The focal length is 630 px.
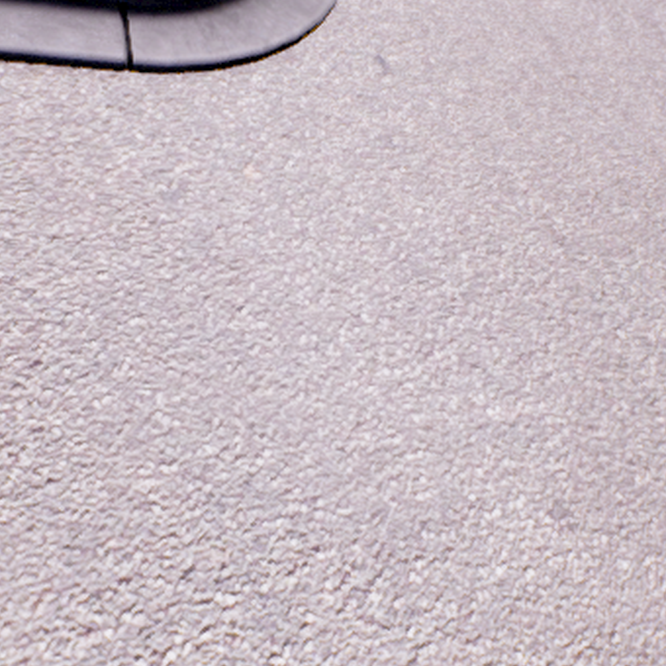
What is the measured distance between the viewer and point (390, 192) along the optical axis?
10.2 ft

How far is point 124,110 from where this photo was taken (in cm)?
275

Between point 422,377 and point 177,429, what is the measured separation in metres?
1.05

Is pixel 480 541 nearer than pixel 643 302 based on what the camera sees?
Yes

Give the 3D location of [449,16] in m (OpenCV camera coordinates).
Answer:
(0.73, -2.03, 4.01)

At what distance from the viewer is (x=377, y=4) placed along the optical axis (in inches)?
150

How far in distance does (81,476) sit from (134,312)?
2.11 ft

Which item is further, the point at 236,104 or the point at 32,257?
the point at 236,104

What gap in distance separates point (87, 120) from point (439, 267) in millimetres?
1737

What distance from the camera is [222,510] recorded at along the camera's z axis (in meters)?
2.14

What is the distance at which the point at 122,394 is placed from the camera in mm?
2183

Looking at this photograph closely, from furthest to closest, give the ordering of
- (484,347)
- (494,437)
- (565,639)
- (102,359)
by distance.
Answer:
(484,347), (494,437), (565,639), (102,359)

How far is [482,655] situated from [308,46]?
3.00 m

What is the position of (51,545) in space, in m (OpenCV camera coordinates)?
(-0.88, 0.66, 1.90)

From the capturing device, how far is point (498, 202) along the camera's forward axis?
336cm

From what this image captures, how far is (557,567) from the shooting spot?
2517 mm

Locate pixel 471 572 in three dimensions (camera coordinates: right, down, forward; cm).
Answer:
(49, 87, 238)

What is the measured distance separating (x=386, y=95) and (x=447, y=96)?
16.0 inches

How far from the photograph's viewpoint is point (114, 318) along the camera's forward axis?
229cm

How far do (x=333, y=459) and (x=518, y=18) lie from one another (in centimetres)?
346

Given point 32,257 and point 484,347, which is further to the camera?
point 484,347

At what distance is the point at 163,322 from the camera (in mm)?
2361

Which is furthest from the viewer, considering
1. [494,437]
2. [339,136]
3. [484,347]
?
[339,136]
